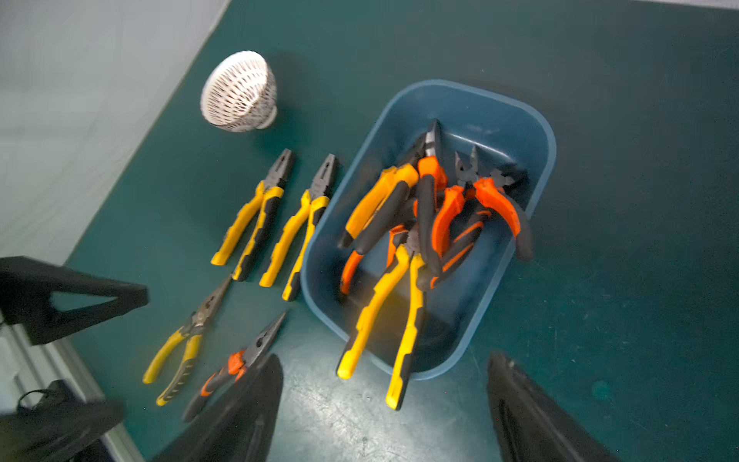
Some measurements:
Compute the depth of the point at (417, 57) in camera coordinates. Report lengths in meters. It's 0.37 meters away.
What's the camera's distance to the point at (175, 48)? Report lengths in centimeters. Approximately 51 centimeters.
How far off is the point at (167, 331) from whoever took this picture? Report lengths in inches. Maybe 14 inches.
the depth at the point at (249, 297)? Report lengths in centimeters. It's roughly 34 centimeters from the lens.
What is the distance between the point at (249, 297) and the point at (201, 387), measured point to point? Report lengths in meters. 0.11 meters
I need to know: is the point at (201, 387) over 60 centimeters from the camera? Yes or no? No
